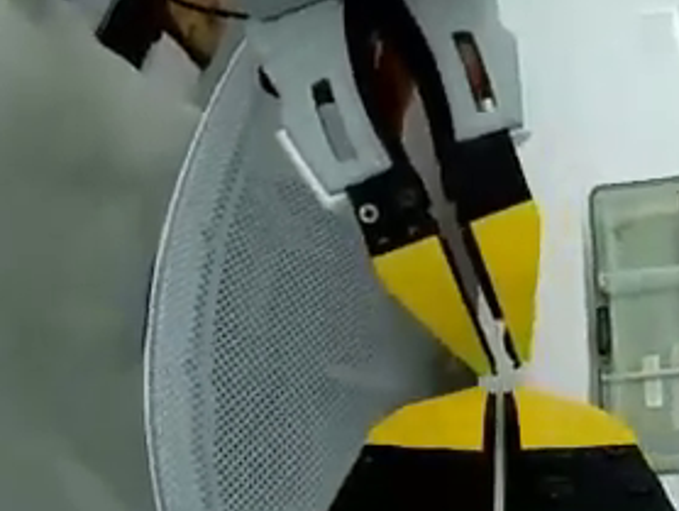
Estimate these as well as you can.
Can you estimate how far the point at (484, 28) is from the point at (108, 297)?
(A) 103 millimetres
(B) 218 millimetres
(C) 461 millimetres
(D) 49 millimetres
B

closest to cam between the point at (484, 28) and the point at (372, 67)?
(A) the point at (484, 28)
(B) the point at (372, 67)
A

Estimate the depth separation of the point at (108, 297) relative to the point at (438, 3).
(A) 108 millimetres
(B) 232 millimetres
A

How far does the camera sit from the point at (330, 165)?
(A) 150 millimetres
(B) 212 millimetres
A

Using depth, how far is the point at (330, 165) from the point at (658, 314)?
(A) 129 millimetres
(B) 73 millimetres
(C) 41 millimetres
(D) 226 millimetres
D

